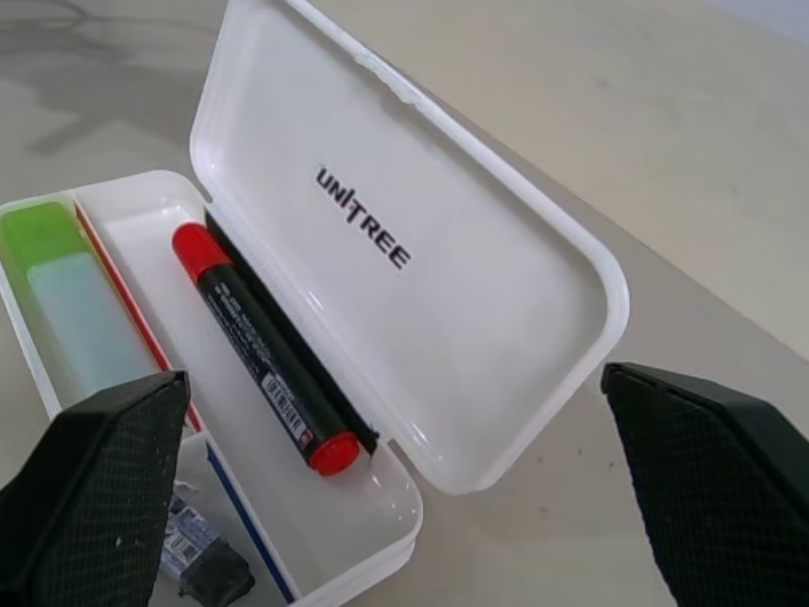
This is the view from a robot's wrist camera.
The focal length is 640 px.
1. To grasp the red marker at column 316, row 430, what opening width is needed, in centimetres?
1.6 centimetres
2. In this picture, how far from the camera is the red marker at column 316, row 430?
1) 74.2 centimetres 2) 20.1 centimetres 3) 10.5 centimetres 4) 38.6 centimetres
2
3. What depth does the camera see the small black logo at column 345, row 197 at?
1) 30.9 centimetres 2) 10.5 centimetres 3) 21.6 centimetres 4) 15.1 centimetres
3
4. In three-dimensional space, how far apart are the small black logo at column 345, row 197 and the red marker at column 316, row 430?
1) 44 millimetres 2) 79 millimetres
2
